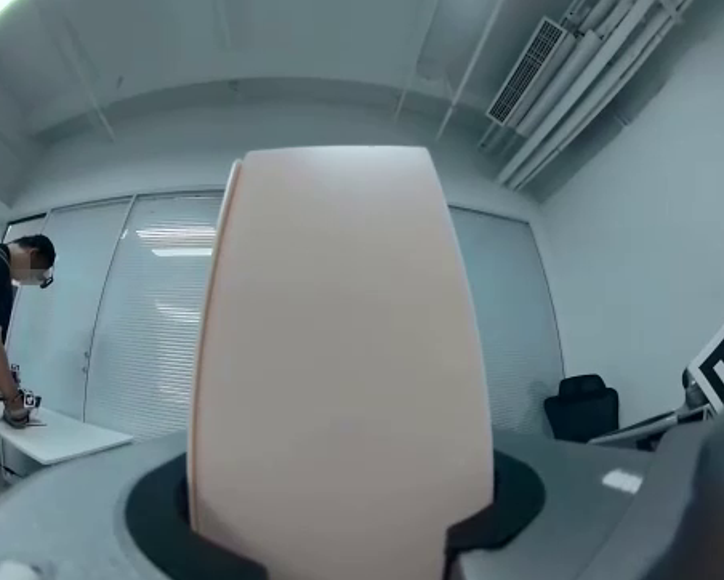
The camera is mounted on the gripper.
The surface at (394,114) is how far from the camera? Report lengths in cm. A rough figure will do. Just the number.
197
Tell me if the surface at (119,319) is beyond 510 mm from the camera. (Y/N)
Y
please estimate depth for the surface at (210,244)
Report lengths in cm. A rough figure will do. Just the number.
136
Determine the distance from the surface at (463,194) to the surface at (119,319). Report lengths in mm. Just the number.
2714
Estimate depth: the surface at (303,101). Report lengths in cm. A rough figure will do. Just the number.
201
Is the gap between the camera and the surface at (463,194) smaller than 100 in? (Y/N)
Y
